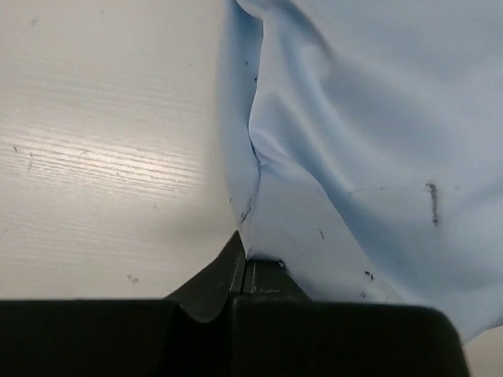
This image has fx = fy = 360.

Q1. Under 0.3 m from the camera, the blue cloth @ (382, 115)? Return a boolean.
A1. true

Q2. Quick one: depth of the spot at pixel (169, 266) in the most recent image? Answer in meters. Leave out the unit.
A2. 0.287

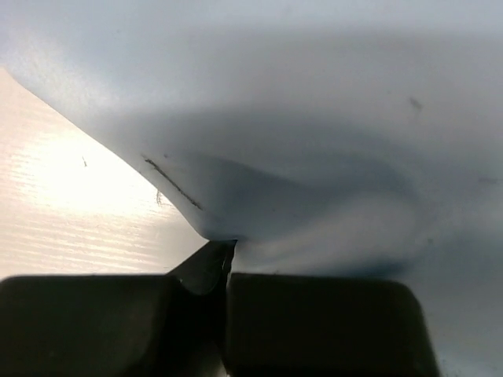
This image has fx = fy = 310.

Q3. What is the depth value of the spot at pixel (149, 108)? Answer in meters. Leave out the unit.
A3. 0.151

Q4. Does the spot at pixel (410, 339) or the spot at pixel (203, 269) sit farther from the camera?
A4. spot at pixel (203, 269)

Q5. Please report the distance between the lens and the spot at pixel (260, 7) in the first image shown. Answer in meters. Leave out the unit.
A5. 0.252

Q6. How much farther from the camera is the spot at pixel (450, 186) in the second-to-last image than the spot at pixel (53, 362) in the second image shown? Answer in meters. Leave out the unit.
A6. 0.197

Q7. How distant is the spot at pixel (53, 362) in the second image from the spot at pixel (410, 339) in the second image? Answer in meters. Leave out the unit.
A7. 0.034

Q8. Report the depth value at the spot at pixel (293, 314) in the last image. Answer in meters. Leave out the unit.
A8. 0.031

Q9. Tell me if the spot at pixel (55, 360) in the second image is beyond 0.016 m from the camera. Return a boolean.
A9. true

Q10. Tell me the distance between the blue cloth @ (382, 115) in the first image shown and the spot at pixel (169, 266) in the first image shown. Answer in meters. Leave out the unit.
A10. 0.194

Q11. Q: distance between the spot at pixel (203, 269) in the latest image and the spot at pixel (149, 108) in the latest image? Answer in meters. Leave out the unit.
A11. 0.098

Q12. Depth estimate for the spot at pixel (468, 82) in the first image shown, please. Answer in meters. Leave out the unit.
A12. 0.234

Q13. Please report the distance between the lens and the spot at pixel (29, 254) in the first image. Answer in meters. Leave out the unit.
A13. 0.270

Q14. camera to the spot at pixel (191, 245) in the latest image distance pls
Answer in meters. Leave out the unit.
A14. 0.169

